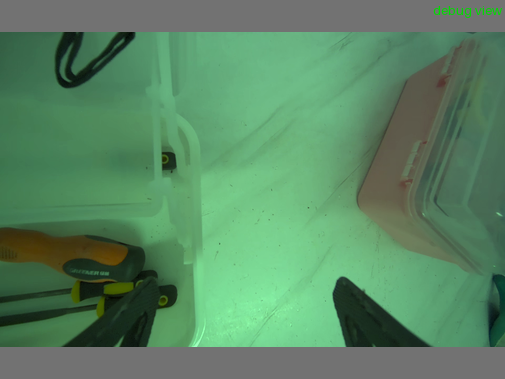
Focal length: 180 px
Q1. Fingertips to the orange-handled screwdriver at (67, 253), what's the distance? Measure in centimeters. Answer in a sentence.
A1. The orange-handled screwdriver at (67, 253) sits 13.7 centimetres from the gripper's fingertips.

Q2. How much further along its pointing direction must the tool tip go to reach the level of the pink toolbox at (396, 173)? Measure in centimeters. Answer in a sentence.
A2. Moving straight along its axis, the tool tip reaches the level of the pink toolbox at (396, 173) after 13.9 centimetres.

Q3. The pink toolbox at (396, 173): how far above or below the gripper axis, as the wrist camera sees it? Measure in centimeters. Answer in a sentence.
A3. In the gripper frame, the vertical correction needed to align with the pink toolbox at (396, 173) is 0.4 centimetres up.

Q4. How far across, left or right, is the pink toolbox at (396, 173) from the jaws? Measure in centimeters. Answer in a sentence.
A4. Lining my fingers up with the pink toolbox at (396, 173) takes a sideways move of 18.1 centimetres right.

